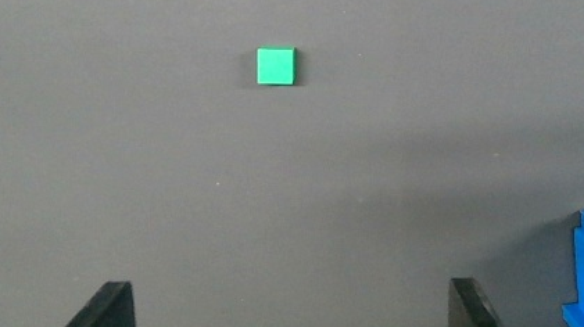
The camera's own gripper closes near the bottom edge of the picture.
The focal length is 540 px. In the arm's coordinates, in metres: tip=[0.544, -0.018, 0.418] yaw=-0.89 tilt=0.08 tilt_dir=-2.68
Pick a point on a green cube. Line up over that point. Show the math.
Green cube: at (278, 65)
Where the gripper would land: (325, 105)
Gap right in the picture: about -0.045 m
Gap up in the picture: about 0.046 m
Picture right, in the arm's axes = (cos(yaw), sin(yaw)) = (cos(-0.89), sin(-0.89)) = (0.629, -0.777)
Picture up, in the arm's axes = (-sin(yaw), cos(yaw)) = (0.777, 0.629)
Move = gap right * picture right + gap up * picture up = -0.045 * (0.629, -0.777) + 0.046 * (0.777, 0.629) = (0.007, 0.064) m
Target = tip + move = (0.544, -0.018) + (0.007, 0.064) = (0.551, 0.046) m
Distance to move = sqrt(0.007^2 + 0.064^2) = 0.064 m
Lined up before the move (within 0.02 m)? 0.064 >= 0.02, so no
